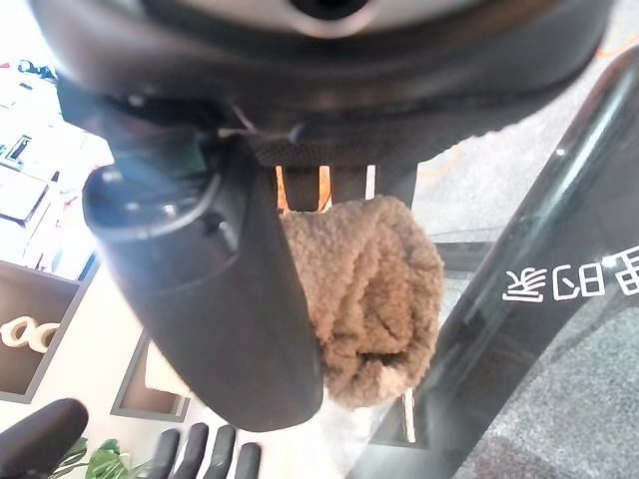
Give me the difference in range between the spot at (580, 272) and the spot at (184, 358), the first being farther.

3.9 inches

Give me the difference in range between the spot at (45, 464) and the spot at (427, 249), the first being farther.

2.0 inches

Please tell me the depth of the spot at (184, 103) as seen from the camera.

2.1 inches

